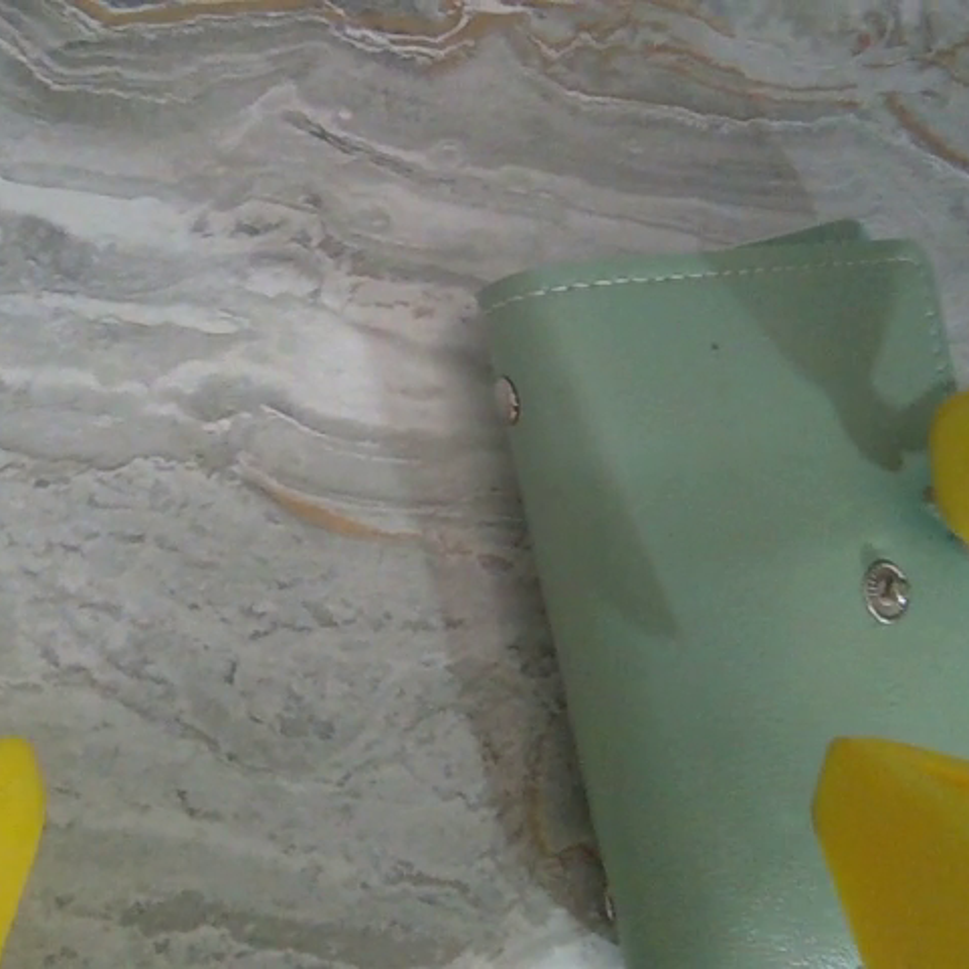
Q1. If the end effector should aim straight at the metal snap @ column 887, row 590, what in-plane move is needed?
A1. 6.5 cm right; 1.1 cm up

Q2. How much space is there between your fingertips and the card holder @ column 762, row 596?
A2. 5.1 cm

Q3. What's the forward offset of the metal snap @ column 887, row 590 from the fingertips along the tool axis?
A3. 2.5 cm

